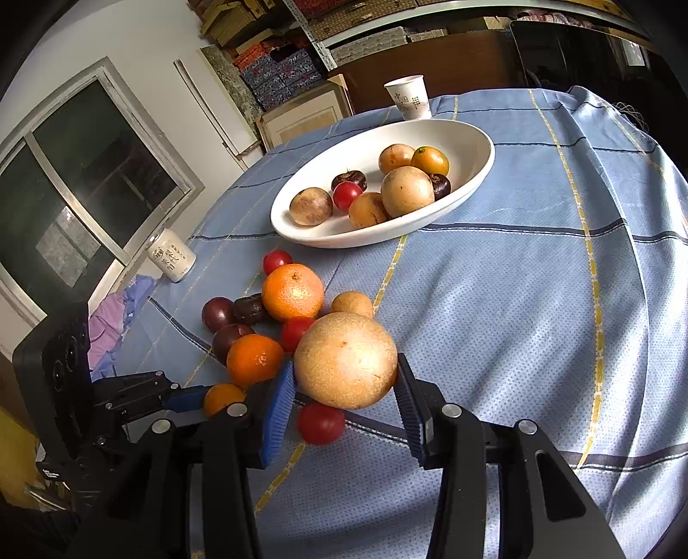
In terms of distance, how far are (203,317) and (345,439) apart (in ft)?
0.598

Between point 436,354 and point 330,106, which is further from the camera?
point 330,106

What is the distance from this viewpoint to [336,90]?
1.056 m

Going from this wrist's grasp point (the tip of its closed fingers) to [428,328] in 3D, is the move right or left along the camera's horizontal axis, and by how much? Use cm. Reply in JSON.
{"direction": "right", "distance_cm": 5.1}

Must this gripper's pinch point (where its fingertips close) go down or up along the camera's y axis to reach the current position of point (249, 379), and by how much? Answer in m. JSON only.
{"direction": "down", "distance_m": 0.019}

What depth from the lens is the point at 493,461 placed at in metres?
0.064

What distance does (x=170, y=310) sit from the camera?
0.362 meters

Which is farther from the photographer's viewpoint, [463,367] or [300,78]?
[300,78]

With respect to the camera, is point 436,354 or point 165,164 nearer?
point 436,354

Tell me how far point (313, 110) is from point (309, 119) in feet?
0.189

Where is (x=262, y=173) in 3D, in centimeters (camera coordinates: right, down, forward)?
(-20.1, -29.0, 57.1)

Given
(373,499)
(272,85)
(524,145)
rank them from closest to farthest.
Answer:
1. (373,499)
2. (524,145)
3. (272,85)

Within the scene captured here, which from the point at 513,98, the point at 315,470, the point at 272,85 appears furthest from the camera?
the point at 272,85

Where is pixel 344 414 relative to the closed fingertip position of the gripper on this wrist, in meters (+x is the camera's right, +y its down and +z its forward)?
(-0.002, 0.039, 0.024)

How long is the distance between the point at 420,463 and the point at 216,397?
0.147 m

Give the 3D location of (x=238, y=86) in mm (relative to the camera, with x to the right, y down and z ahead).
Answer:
(-699, -1347, 1230)

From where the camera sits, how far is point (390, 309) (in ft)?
0.612

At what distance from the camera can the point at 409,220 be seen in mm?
178

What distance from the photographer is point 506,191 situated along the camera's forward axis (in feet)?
0.667

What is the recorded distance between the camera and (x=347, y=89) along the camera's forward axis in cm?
105.3

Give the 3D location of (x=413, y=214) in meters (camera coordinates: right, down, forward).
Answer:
(0.048, -0.055, 0.177)

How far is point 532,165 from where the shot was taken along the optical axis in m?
0.208

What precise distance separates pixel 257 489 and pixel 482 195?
0.988 ft

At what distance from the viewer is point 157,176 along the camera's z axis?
3.627ft

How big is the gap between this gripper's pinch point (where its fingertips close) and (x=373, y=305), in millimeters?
74

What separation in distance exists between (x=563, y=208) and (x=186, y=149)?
5.364 feet

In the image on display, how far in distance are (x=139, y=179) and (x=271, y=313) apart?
151.0 centimetres
